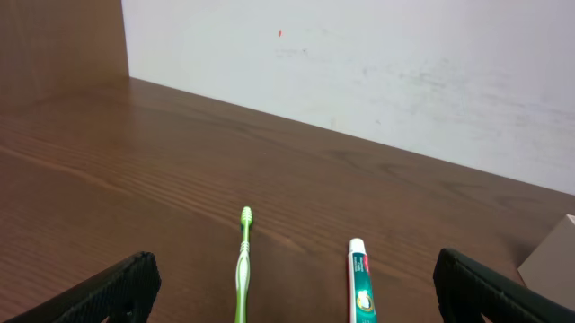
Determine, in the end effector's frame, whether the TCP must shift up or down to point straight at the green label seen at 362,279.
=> Down.
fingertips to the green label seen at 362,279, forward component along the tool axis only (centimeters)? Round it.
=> 13 centimeters.
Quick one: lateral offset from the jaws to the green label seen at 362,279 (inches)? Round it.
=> Right: 3 inches.
